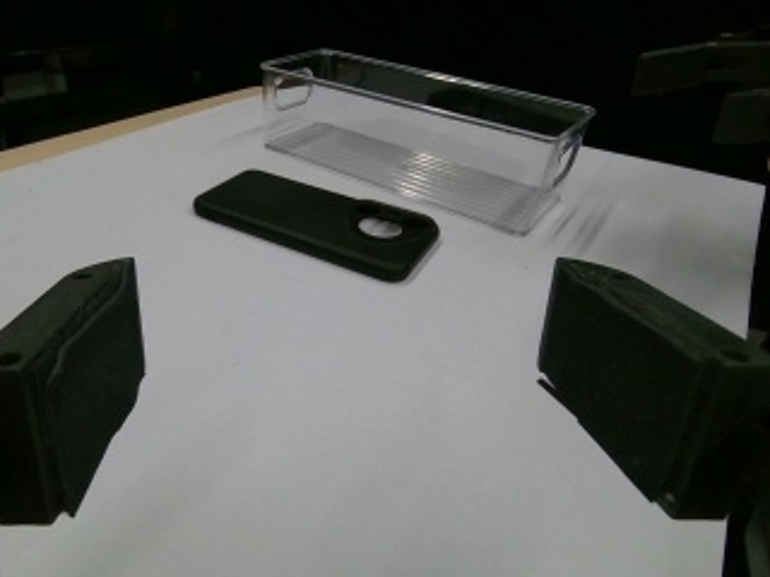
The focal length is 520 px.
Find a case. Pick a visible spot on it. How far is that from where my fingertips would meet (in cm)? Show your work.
Where the fingertips would meet: pixel (357, 297), depth ≈ 11.2 cm
Case: pixel (318, 222), depth ≈ 35.5 cm
Ahead = object depth - fingertip depth = 35.5 - 11.2 = 24.3 cm
Right of the fingertips ≈ -0.4 cm
Down from the fingertips ≈ -4.7 cm
Straight-line distance = √(ahead² + right² + down²) = √(24.3² + (-0.4)² + (-4.7)²) = 24.8 cm
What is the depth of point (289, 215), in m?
0.36
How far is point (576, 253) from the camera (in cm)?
36.2
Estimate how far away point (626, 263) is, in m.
0.36
